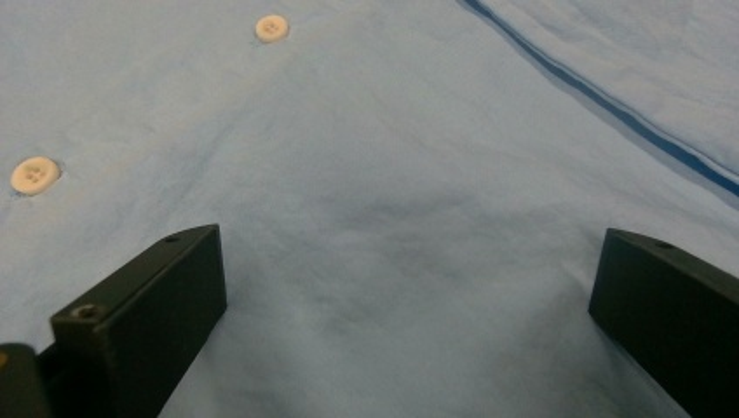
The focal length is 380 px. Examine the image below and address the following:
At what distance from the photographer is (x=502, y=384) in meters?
0.087

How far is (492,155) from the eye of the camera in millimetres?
112

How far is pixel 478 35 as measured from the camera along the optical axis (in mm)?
135

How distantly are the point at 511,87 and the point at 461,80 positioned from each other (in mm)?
17

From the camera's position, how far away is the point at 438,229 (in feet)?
0.329

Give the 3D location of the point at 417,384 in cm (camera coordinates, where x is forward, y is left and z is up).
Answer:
(8.7, -1.1, -4.0)

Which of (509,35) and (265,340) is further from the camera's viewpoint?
(509,35)

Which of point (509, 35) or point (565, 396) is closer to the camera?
point (565, 396)

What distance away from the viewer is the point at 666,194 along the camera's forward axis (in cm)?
10.8

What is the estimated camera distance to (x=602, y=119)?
4.71 inches

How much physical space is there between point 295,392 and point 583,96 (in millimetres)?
123

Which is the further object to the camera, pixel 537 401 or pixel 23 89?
pixel 23 89

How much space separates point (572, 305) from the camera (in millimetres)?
93

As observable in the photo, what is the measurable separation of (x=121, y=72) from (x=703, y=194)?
0.618ft

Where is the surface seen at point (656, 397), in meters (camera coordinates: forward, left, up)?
(0.076, -0.058, -0.038)

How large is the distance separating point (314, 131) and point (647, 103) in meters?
0.107

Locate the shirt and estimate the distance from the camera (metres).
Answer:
(393, 216), 0.102 metres

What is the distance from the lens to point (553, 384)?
89 millimetres
